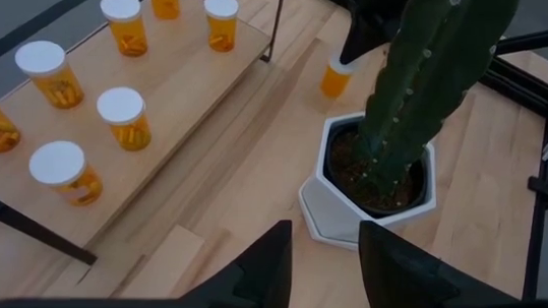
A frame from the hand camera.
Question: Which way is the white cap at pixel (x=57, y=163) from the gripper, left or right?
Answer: left

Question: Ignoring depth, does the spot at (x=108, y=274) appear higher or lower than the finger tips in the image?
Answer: lower

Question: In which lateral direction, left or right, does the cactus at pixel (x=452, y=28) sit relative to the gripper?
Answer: right

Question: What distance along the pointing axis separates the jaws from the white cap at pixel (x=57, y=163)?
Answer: 0.193 m

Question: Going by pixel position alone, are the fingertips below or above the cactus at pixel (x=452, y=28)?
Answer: below

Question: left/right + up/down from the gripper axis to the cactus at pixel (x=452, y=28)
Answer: 0.079 m to the right; 0.074 m up

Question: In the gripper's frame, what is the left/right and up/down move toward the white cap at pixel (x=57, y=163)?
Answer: 0.237 m to the left; 0.033 m down

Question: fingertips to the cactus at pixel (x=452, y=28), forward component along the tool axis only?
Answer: 0.115 m

